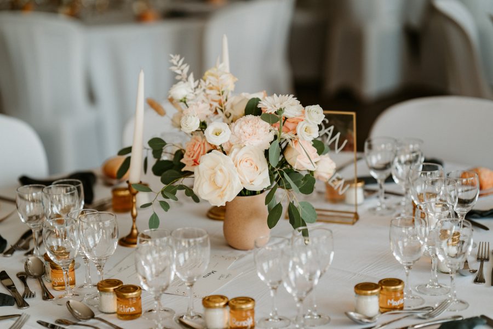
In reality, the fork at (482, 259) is 0.02 metres wide.
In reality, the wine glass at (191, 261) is 0.06 metres wide.
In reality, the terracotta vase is 0.09 metres wide.
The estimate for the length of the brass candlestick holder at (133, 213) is 0.14 metres.
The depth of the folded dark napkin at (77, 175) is 2.49 metres.
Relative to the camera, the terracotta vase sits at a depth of 2.02 metres.
